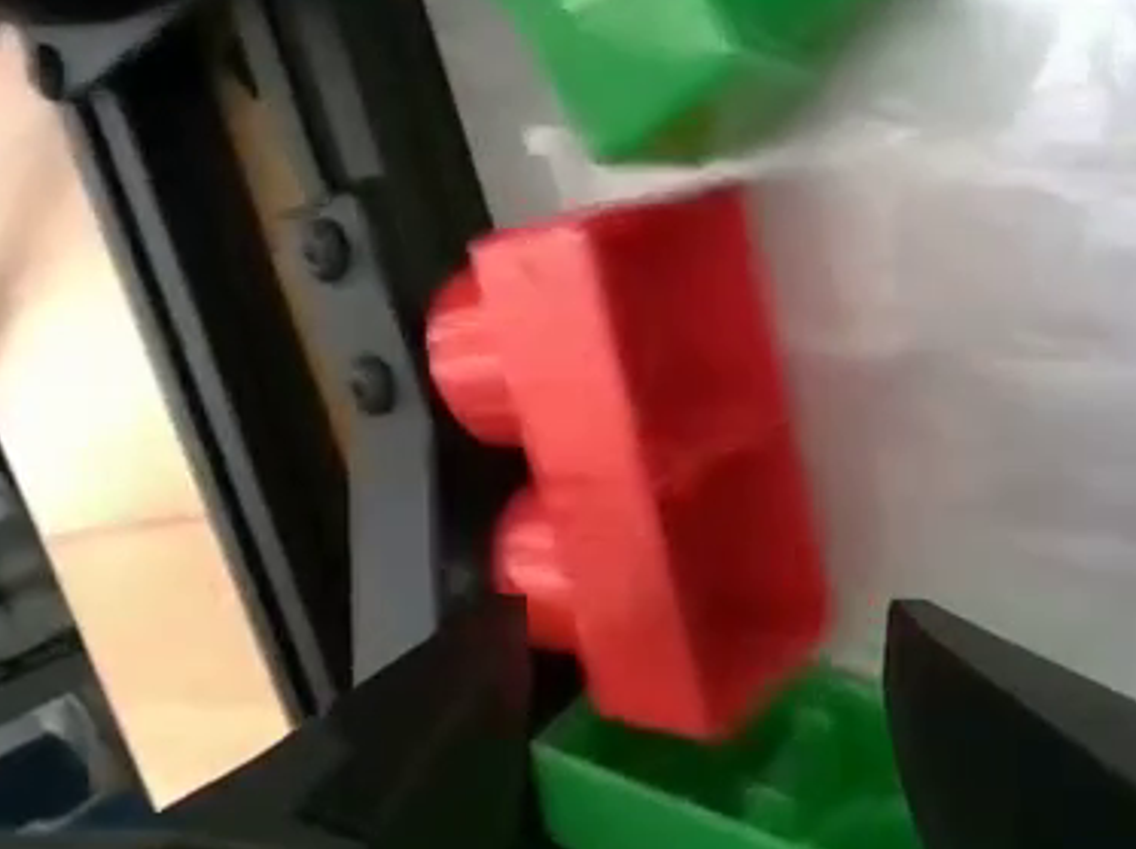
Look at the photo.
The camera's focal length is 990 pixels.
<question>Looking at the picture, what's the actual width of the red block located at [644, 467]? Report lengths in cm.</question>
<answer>Maybe 4.1 centimetres.</answer>
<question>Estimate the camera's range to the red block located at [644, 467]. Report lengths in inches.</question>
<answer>Depth: 4.6 inches.</answer>
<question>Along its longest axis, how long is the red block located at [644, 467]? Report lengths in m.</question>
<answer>Approximately 0.065 metres.</answer>
